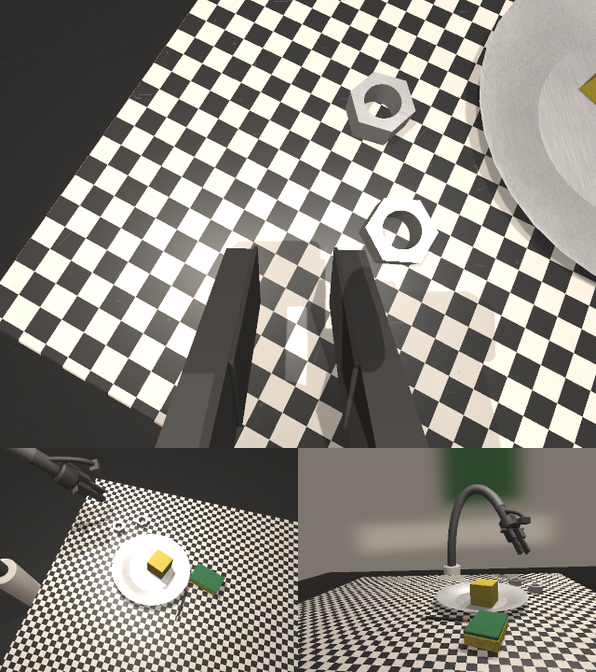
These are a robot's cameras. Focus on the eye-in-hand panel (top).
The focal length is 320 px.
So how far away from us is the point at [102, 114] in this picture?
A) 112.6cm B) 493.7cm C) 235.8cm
A)
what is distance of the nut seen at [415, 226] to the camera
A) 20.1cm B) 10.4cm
A)
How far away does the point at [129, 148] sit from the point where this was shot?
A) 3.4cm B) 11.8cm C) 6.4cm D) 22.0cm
D)
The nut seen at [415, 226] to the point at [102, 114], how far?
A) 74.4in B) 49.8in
B)
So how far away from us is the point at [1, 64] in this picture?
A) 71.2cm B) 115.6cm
B)
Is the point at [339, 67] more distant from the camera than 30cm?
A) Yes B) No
B)
